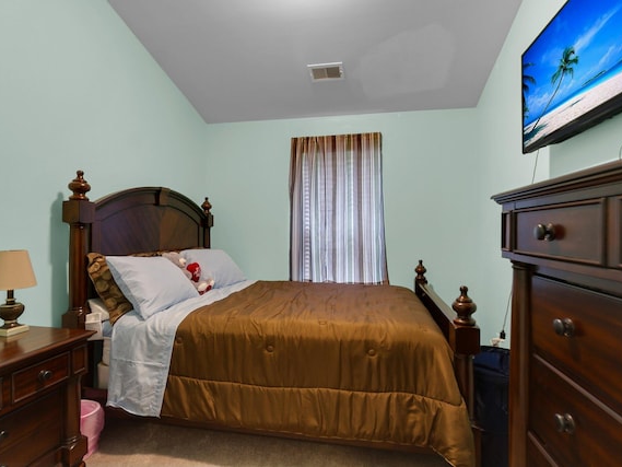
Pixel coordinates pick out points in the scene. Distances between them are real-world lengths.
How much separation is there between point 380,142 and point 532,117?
1765mm

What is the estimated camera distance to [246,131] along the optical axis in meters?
3.49

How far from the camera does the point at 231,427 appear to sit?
4.87ft

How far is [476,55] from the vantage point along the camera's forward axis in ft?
7.95

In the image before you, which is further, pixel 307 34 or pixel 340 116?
pixel 340 116

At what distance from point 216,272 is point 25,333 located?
1.29m

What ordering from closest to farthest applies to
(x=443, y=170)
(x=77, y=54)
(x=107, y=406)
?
(x=107, y=406)
(x=77, y=54)
(x=443, y=170)

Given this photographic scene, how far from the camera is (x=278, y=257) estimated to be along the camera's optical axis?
11.3 feet

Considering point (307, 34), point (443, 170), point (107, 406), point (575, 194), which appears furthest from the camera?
point (443, 170)

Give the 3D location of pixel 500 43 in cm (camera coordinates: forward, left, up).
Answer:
(228, -145, 145)

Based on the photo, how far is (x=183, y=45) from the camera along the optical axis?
2.54 metres

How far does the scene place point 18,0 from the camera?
1654 millimetres

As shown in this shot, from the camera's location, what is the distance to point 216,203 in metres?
3.55

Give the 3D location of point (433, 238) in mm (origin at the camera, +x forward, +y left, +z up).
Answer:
(3135, -1280, -57)

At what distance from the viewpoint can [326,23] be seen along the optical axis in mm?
2259

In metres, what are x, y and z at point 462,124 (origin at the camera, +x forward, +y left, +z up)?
(3.04, -1.54, 1.11)

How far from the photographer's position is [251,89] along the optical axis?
2980 millimetres

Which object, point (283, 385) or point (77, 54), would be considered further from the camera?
point (77, 54)

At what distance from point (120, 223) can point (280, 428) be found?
1.73 m

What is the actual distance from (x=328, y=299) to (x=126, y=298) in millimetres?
1240

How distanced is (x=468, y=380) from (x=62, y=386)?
176 cm

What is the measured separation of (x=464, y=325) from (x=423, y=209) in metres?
2.02

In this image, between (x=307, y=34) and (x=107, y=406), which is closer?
(x=107, y=406)
